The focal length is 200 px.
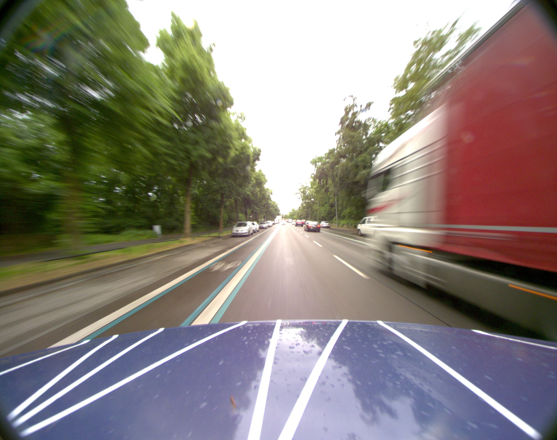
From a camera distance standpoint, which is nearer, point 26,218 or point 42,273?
point 42,273

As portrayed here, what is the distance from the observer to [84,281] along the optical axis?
567 centimetres

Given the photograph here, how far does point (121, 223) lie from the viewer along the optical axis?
18.8m

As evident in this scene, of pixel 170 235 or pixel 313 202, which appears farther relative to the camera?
pixel 313 202

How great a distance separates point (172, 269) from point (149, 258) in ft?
7.39

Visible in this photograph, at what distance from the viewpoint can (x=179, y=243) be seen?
1249 centimetres

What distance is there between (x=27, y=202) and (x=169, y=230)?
1366cm

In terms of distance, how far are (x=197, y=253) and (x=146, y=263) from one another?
3029mm

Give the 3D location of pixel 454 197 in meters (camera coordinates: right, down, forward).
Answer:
(2.77, -0.35, 3.08)

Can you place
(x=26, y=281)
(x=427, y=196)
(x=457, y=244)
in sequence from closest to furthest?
1. (x=457, y=244)
2. (x=427, y=196)
3. (x=26, y=281)

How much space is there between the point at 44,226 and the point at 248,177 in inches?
595

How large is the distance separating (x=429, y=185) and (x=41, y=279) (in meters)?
9.55

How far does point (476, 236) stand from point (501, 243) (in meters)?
0.33

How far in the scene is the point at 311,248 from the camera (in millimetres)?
11110

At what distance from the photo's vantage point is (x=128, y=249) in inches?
418

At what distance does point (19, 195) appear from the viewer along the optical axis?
385 inches

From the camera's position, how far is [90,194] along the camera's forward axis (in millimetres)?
6973

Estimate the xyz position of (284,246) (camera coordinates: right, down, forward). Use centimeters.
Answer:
(37, 169, 1224)

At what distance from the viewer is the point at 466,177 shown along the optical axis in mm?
2879

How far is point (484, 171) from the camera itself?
2.67m

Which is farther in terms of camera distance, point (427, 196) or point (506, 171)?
point (427, 196)

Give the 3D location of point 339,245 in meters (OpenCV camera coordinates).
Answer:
(3.69, 1.60, 11.96)

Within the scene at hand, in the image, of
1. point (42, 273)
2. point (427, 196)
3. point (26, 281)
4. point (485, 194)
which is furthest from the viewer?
point (42, 273)
